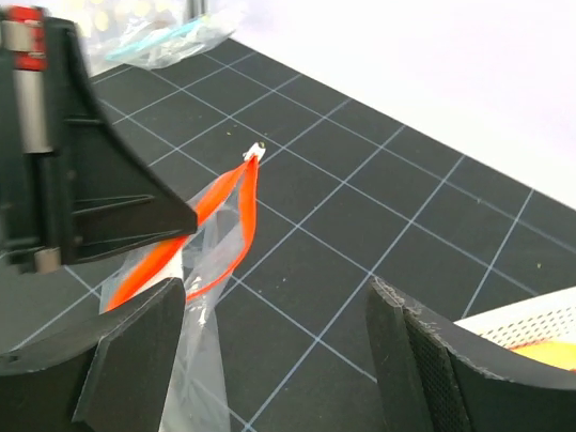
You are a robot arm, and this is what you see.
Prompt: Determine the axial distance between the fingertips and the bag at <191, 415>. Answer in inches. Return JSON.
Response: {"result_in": 1.3}

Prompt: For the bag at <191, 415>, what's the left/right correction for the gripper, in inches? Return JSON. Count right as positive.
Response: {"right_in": -2.9}

